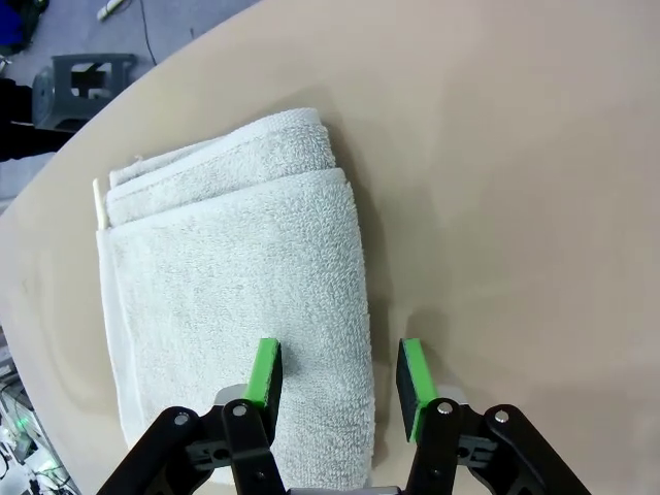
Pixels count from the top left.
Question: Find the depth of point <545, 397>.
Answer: 136 millimeters

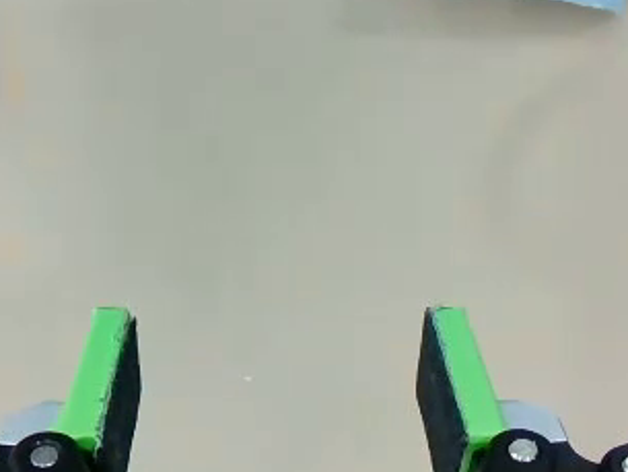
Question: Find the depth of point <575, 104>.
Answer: 456 millimeters

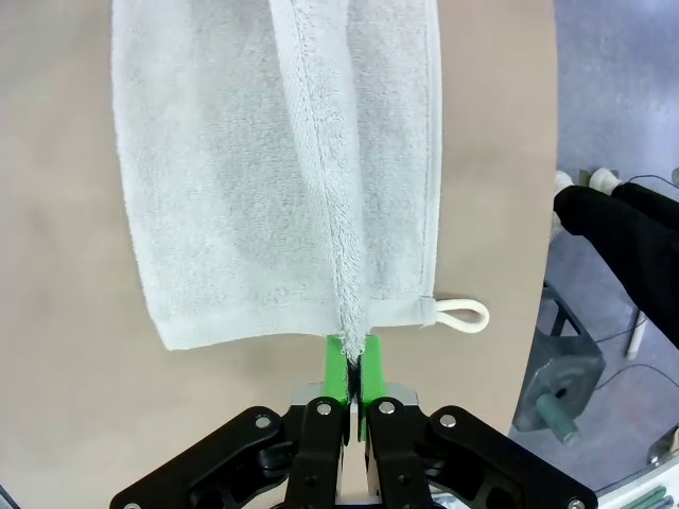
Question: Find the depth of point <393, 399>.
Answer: 110 millimeters

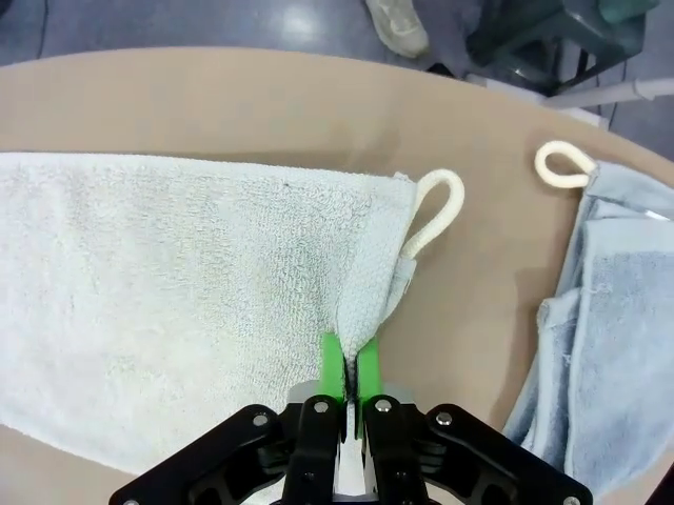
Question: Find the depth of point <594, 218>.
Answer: 159 millimeters

